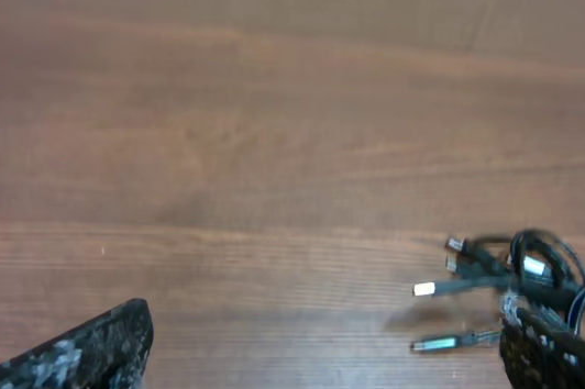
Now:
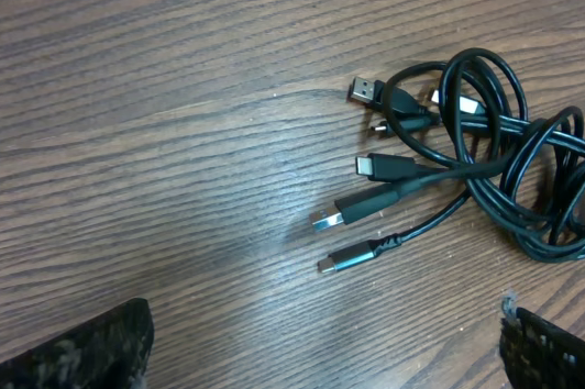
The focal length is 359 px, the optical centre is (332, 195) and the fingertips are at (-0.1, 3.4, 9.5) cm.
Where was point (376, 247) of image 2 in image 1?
[459, 340]
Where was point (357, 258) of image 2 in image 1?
[442, 342]
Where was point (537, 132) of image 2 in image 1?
out of view
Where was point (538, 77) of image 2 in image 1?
out of view
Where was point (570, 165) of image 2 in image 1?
out of view
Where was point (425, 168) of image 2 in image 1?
[494, 277]
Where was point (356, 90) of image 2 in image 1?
[450, 243]
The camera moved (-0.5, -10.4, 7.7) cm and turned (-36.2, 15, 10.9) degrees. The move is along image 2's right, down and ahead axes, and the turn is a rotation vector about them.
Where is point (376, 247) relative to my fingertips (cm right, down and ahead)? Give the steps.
In image 1: (459, 340)
Lens distortion: small
Corrected for the turn = (459, 340) rotated by (36.2, -15, -10.9) degrees = (357, 87)
Parallax in y = 87 - 247 = -160 px
Pixels from centre = 87 - 195 = -108 px
Depth = (focal length × move down - pixels from centre × move ahead) / parallax = (359 × (-10.4) - (-108) × 7.7) / (-160) = (-3733.6 - (-831.6)) / (-160) = -2902 / (-160) = 18.1 cm
Right of the camera = (x - centre x) × depth / focal length = (376 - 332) × 18.1 / 359 = 2.2 cm
Down from the camera = (y - centre y) × depth / focal length = (247 - 195) × 18.1 / 359 = 2.6 cm
Offset = (right, down, depth) - fingertips = (2.2, 2.6, 18.1) - (-0.1, 3.4, 9.5) = (2.3, -0.8, 8.6) cm
Would closing now pinch that exact spot? no
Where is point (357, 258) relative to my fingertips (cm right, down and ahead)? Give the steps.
In image 1: (442, 342)
Lens distortion: small
Corrected for the turn = (442, 342) rotated by (36.2, -15, -10.9) degrees = (343, 92)
Parallax in y = 92 - 258 = -166 px
Pixels from centre = 92 - 195 = -103 px
Depth = (focal length × move down - pixels from centre × move ahead) / parallax = (359 × (-10.4) - (-103) × 7.7) / (-166) = (-3733.6 - (-793.1)) / (-166) = -2940.5 / (-166) = 17.7 cm
Right of the camera = (x - centre x) × depth / focal length = (357 - 332) × 17.7 / 359 = 1.2 cm
Down from the camera = (y - centre y) × depth / focal length = (258 - 195) × 17.7 / 359 = 3.1 cm
Offset = (right, down, depth) - fingertips = (1.2, 3.1, 17.7) - (-0.1, 3.4, 9.5) = (1.3, -0.3, 8.2) cm
Would closing now pinch that exact spot? no
